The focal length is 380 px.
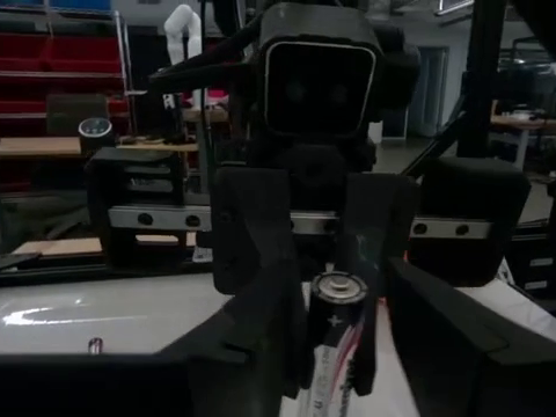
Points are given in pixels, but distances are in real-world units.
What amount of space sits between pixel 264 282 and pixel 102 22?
4.047m

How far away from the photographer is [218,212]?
0.146m

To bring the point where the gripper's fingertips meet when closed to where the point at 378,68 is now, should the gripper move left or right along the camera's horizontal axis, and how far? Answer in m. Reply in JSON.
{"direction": "right", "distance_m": 0.024}

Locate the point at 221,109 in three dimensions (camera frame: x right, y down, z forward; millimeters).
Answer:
(-372, -663, 2545)

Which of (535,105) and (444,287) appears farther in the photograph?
(535,105)

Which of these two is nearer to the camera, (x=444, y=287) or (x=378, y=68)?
(x=444, y=287)

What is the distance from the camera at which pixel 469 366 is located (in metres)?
0.059

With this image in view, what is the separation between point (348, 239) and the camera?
135 mm

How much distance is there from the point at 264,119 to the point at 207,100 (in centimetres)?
256.9

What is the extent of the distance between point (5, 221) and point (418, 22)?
206.89 inches

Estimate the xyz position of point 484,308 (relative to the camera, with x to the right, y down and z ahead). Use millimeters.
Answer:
(41, 20, 71)

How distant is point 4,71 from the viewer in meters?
3.272

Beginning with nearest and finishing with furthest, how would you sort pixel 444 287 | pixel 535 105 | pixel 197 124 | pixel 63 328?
1. pixel 444 287
2. pixel 63 328
3. pixel 197 124
4. pixel 535 105

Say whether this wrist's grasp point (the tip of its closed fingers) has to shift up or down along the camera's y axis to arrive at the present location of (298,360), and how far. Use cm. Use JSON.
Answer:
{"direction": "down", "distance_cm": 1.8}

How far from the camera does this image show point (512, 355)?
5.4cm

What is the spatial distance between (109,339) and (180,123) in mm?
2540

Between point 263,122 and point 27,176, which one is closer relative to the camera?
point 263,122

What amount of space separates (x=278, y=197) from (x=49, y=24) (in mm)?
4078

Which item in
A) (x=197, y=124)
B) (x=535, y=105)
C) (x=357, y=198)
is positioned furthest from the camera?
(x=535, y=105)

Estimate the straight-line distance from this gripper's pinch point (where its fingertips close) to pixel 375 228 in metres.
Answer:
0.039

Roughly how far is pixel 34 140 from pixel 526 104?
5508 mm

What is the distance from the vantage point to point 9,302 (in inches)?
19.84

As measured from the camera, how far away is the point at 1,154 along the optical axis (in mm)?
2542

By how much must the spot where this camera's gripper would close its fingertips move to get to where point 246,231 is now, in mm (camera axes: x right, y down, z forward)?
(-29, -12, 30)

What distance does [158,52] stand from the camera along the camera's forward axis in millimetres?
3419

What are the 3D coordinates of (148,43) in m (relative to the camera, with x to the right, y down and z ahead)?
(-1.143, -1.467, 3.408)

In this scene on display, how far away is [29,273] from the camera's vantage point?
55.6 cm
